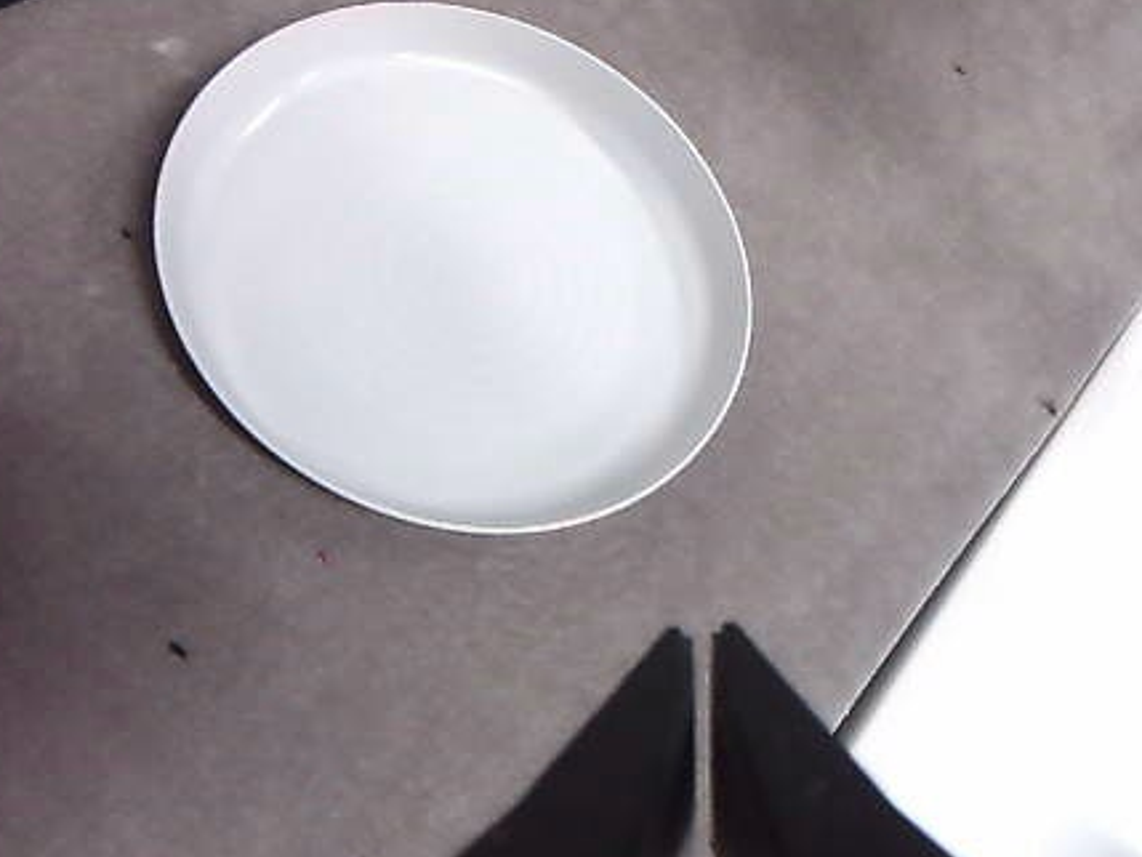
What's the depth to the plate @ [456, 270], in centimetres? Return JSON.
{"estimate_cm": 39.0}
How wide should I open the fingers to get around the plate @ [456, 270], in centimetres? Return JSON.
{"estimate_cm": 18.7}
